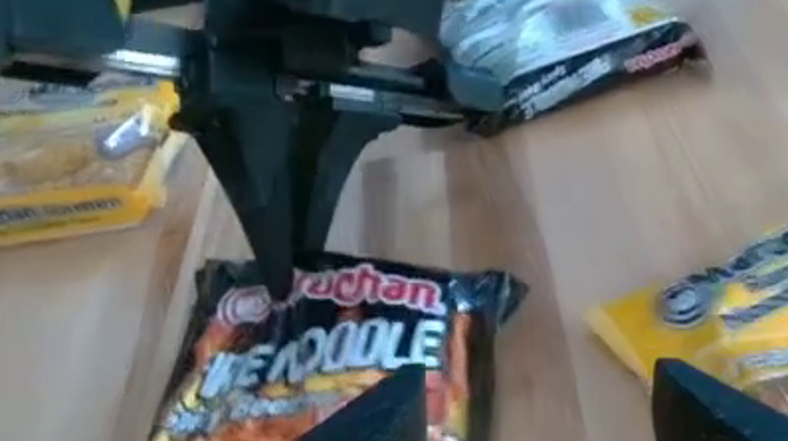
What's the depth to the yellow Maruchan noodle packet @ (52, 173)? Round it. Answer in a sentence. The yellow Maruchan noodle packet @ (52, 173) sits about 0.32 meters away.
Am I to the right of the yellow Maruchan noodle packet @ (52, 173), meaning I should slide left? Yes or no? yes
